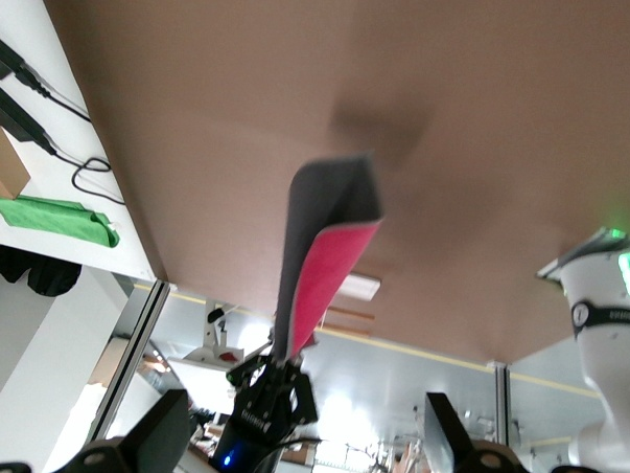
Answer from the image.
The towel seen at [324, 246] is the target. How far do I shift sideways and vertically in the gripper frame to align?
It's 0.1 cm left and 3.2 cm up.
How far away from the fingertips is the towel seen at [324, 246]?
It's 30.7 cm.
